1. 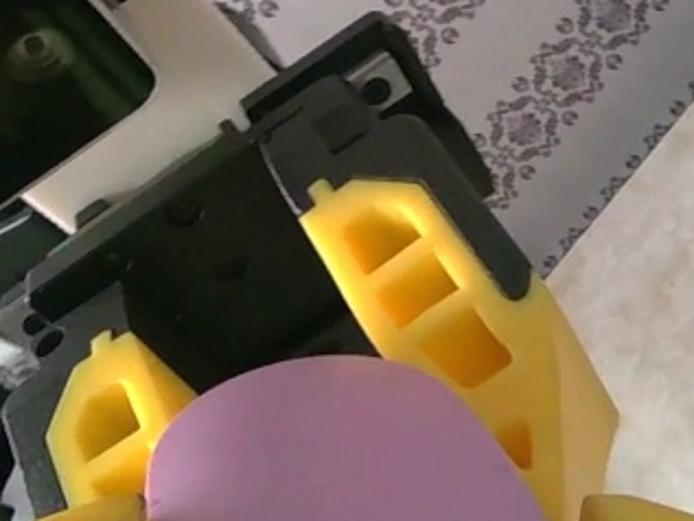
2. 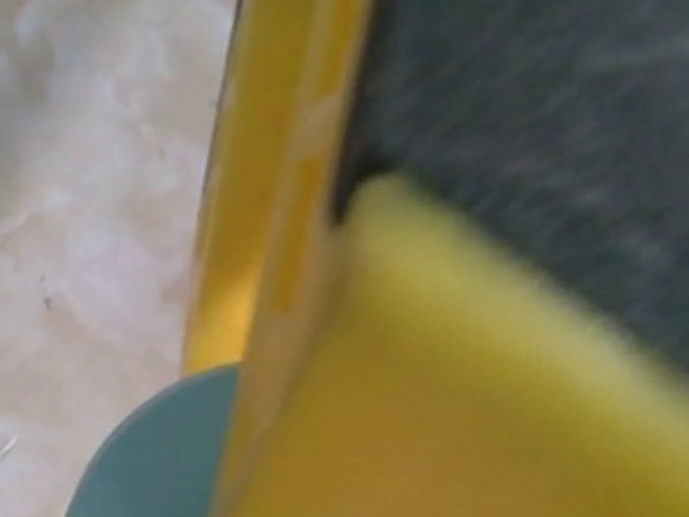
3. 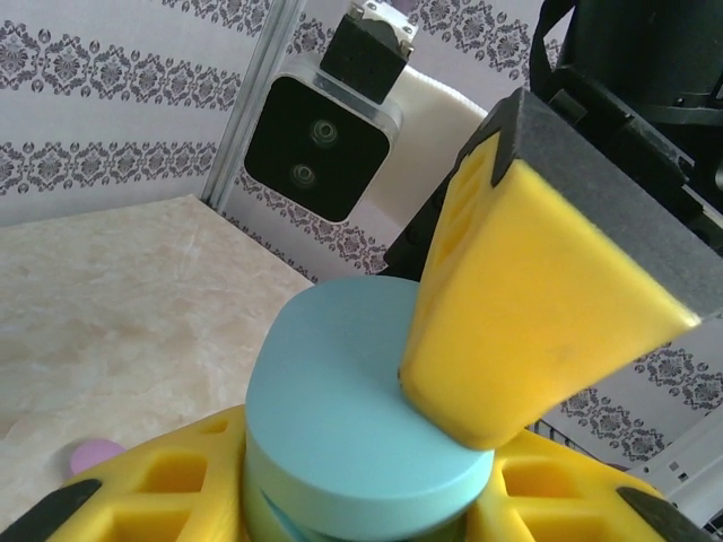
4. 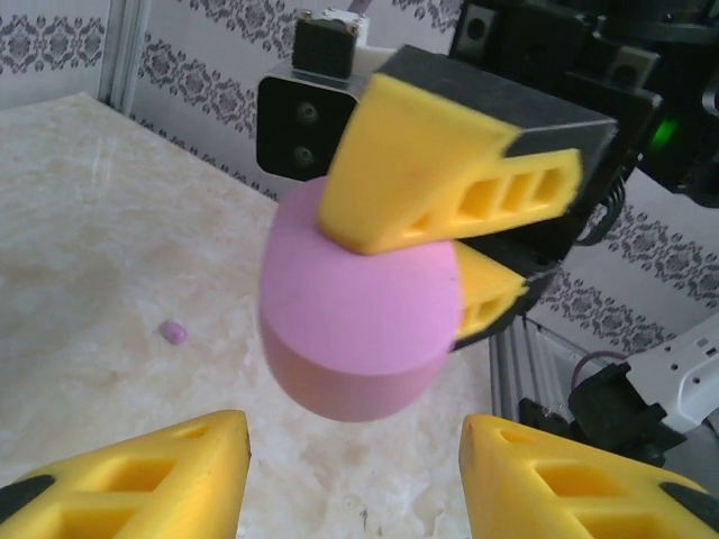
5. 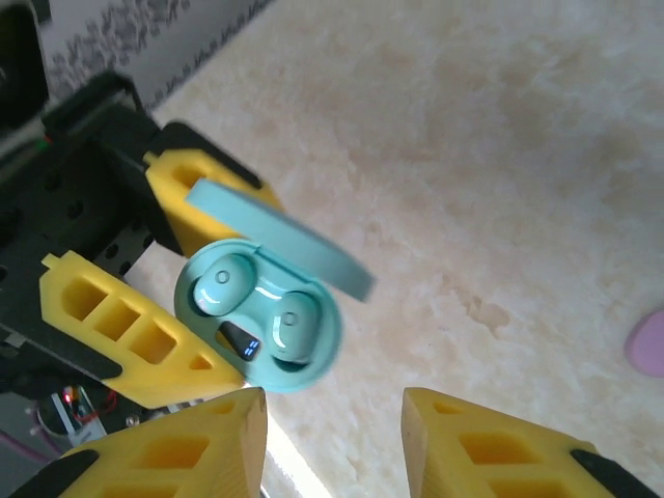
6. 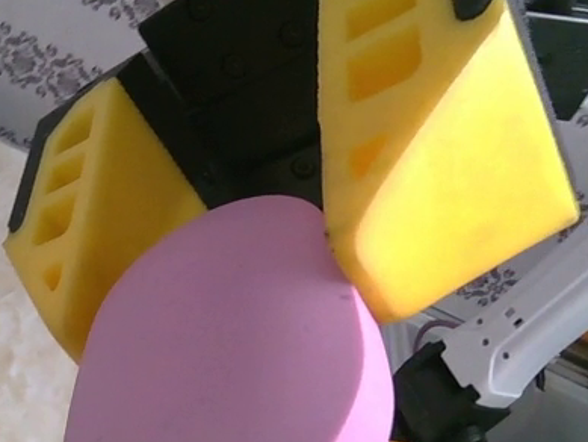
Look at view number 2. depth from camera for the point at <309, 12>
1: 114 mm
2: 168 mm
1
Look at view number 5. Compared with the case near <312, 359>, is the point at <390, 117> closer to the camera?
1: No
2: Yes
1
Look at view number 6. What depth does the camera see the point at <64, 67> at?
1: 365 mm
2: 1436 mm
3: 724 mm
3
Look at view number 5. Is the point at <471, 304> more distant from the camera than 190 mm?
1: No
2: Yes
2
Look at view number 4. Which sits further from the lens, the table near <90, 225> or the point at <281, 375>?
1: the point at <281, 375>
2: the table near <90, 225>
2
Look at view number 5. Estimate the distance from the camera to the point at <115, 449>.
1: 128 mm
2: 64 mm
2
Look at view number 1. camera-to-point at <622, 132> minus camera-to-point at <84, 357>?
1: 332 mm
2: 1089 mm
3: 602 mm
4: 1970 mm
3
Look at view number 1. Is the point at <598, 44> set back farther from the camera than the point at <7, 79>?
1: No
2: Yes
2
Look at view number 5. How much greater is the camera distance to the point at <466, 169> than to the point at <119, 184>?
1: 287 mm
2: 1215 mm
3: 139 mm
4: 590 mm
1
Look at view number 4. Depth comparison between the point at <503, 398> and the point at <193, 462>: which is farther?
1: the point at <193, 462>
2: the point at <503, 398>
2
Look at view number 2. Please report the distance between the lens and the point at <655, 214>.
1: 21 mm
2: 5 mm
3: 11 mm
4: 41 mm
4
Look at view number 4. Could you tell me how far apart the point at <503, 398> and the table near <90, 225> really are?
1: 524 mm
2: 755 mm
1
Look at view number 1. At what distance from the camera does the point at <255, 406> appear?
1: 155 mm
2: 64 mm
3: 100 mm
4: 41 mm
3
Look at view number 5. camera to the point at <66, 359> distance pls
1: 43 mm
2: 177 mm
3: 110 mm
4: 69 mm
3
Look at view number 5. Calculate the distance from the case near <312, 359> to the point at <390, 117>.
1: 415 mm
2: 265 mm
1
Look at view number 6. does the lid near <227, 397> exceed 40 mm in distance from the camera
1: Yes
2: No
1
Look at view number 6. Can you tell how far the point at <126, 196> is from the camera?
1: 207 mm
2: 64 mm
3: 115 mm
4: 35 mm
3
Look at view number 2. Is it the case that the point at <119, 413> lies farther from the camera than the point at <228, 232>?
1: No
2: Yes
2
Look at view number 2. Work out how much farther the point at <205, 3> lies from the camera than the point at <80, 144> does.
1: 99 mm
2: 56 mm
2
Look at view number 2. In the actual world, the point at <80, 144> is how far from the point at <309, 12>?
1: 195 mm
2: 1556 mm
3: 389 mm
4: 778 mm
1
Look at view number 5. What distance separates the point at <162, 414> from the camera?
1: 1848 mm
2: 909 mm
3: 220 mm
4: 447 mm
4
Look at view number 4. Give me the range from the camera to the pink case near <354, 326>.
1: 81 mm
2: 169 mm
1
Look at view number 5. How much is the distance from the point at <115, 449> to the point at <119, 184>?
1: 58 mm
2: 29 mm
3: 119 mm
3
